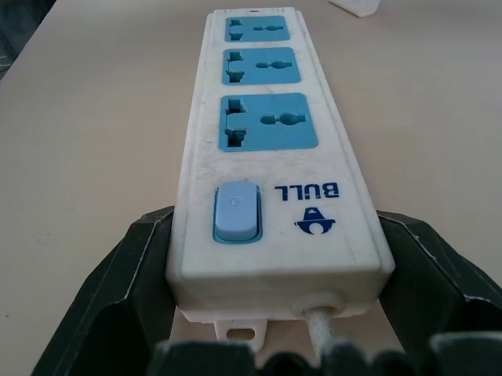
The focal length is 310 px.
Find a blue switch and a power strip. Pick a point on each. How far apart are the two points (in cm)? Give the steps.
Blue switch: pixel (238, 203), depth ≈ 8.0 cm
Power strip: pixel (278, 238), depth ≈ 7.6 cm
Gap across the image ≈ 1.3 cm
Depth gap = 8.0 - 7.6 = 0.4 cm
Straight-line distance = √(gap across the image² + depth gap²) = √(1.3² + 0.4²) = 1.4 cm
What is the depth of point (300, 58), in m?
0.140
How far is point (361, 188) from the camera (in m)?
0.085
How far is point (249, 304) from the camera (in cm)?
7.8
